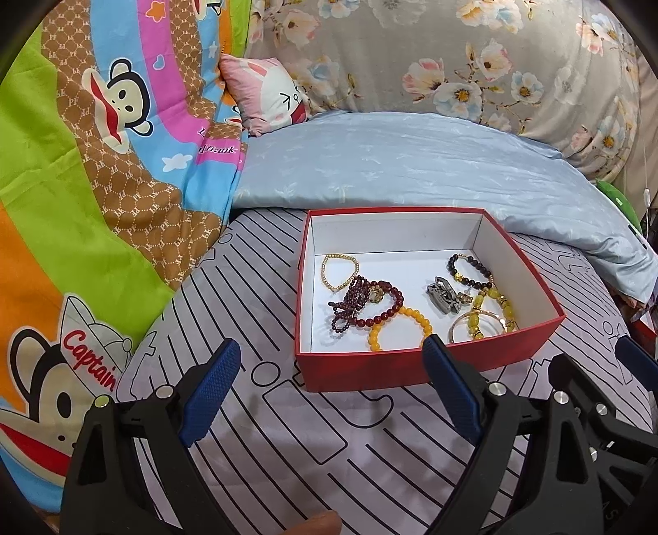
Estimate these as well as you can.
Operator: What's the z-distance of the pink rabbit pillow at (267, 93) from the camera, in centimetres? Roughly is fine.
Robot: 71
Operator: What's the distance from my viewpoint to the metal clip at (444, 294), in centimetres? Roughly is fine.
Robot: 25
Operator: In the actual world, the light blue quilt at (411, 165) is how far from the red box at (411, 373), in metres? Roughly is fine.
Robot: 0.44
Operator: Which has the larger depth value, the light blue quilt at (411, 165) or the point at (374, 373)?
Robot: light blue quilt at (411, 165)
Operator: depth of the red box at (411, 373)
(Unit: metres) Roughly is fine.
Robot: 0.17
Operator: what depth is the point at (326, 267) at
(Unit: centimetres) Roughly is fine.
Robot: 31
